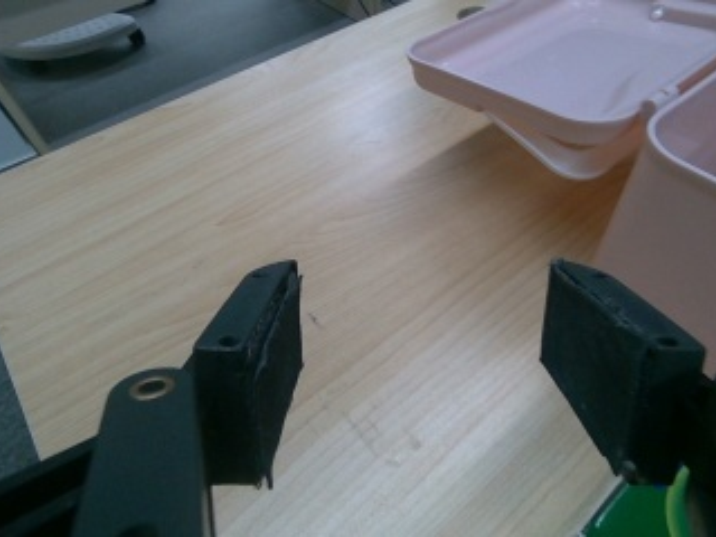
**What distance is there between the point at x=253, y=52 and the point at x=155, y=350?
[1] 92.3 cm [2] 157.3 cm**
[2]

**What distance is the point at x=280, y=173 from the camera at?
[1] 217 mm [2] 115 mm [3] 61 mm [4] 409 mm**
[4]

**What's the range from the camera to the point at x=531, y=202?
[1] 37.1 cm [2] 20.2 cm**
[1]

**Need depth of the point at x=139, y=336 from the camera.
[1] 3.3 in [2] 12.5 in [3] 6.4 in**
[2]

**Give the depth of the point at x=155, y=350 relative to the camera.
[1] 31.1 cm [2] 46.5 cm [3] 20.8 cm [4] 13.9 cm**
[1]

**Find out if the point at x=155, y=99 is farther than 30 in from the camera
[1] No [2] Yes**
[2]

